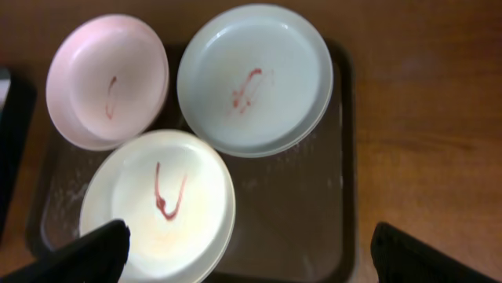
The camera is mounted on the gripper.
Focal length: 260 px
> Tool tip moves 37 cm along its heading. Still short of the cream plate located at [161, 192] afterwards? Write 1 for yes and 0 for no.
0
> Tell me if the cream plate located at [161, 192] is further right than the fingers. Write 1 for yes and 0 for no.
0
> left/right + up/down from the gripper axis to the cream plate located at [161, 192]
10.9 cm to the left / 11.8 cm down
